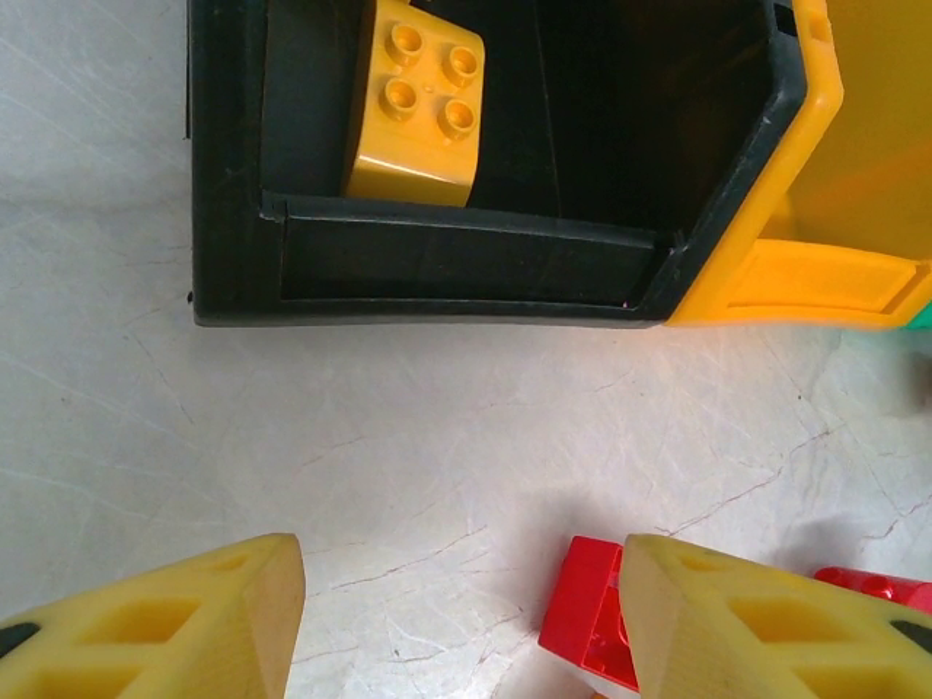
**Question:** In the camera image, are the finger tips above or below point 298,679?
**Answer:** Above.

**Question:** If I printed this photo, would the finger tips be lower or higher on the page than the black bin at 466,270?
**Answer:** Lower.

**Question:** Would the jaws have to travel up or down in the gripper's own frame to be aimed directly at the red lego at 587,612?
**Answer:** down

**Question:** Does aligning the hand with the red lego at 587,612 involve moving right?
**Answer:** Yes.

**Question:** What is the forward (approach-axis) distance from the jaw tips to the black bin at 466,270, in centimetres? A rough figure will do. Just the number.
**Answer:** 5

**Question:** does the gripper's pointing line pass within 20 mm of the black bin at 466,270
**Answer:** No.

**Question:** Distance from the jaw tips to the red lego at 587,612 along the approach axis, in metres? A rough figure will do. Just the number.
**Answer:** 0.03

